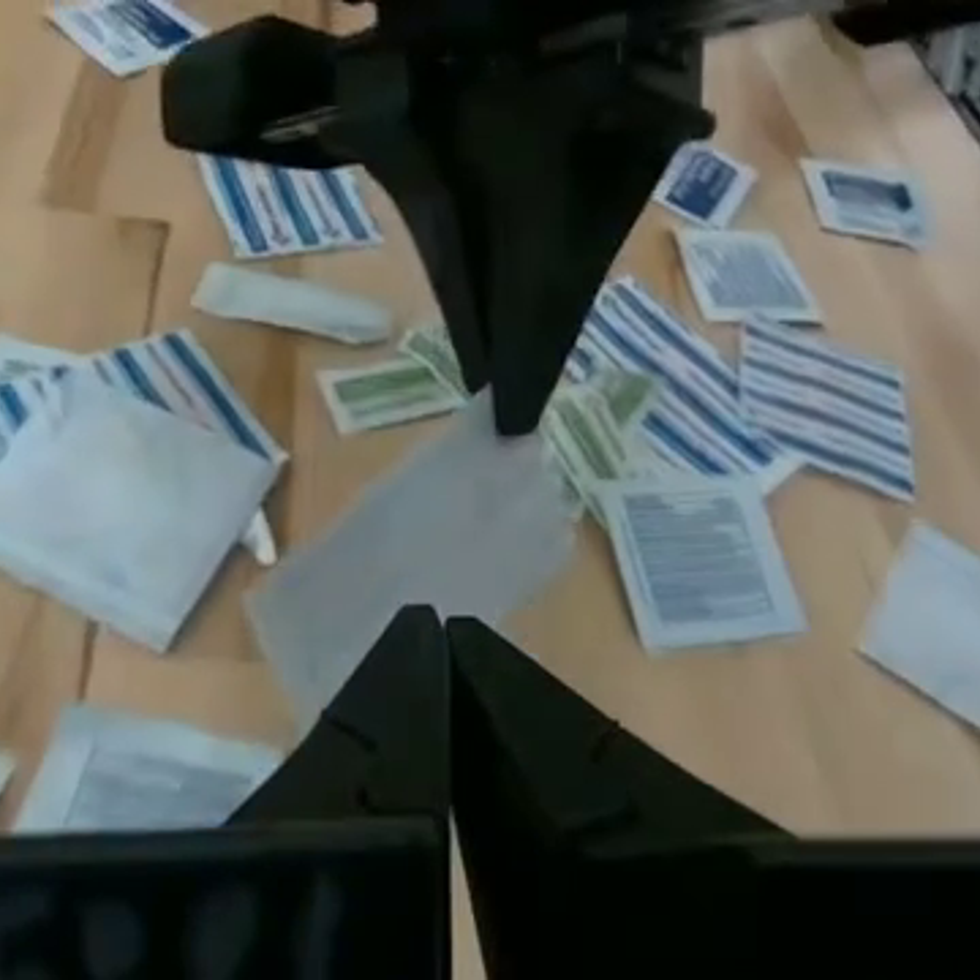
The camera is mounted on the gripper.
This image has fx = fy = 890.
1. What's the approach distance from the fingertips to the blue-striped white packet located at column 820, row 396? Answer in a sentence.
Along the gripper's pointing direction, the blue-striped white packet located at column 820, row 396 lies ahead of the fingertips by 187 millimetres.
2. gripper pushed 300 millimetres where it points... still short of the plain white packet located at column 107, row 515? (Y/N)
N
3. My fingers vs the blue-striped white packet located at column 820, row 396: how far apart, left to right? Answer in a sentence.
Laterally, the blue-striped white packet located at column 820, row 396 lies away from the gripper tips by 137 millimetres right.
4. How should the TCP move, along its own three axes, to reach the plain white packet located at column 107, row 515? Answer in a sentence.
The hand-frame displacement from the fingertips to the plain white packet located at column 107, row 515 is 76 millimetres left, 24 millimetres down and 106 millimetres forward.
